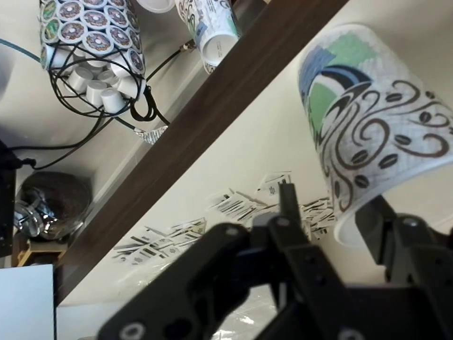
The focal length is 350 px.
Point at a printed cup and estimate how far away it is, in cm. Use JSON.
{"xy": [398, 128], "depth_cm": 14.9}
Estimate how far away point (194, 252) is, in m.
0.108
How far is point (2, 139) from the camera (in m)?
1.006
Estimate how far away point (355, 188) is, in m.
0.153
